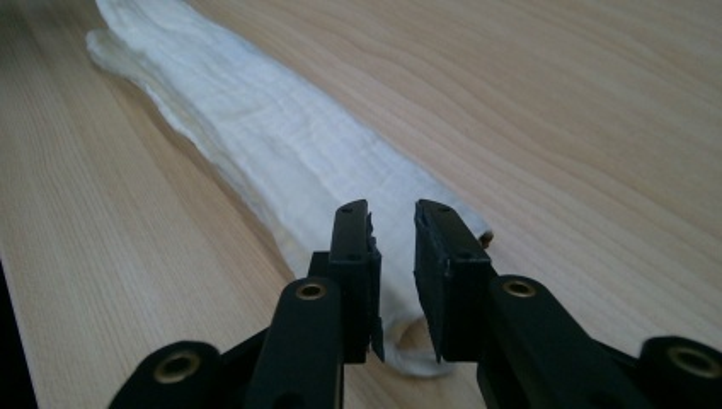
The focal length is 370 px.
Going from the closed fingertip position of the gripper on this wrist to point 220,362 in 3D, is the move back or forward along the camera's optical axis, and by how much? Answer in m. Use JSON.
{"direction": "back", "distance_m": 0.054}

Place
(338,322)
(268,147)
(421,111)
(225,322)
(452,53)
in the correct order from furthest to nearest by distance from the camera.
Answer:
(452,53) > (421,111) > (268,147) > (225,322) > (338,322)

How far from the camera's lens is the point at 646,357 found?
56 mm

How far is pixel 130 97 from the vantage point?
23.8cm

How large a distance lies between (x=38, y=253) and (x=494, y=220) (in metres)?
0.217

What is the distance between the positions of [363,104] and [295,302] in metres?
0.168

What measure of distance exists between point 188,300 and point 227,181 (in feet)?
0.206

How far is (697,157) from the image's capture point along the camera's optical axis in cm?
17.8

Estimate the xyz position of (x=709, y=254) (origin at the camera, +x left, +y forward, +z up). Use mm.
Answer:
(-143, 151, -21)

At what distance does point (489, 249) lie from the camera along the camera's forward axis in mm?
159

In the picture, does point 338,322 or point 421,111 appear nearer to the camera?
point 338,322

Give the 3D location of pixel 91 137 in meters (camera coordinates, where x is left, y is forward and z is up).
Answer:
(0.162, 0.221, 0.040)

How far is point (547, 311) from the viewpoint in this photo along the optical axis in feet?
0.206

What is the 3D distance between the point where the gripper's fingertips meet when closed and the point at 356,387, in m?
0.065

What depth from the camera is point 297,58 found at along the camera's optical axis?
0.246m

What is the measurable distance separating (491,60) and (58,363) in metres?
0.266

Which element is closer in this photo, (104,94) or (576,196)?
(576,196)

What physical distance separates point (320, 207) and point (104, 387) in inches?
4.30

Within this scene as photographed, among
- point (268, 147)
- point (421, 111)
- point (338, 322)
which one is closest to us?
point (338, 322)

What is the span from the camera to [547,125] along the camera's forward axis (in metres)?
0.196

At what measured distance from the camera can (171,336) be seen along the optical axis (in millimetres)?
150

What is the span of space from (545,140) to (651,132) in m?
0.054

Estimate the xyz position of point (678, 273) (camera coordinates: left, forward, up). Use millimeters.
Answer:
(-128, 148, -28)

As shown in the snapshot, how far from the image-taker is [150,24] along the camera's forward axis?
24.9 centimetres

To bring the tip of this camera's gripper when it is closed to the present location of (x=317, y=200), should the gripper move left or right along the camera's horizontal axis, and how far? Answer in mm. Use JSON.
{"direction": "left", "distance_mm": 28}

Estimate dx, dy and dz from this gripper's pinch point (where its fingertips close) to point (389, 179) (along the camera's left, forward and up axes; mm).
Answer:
(-4, 57, 18)

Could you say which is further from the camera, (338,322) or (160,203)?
(160,203)
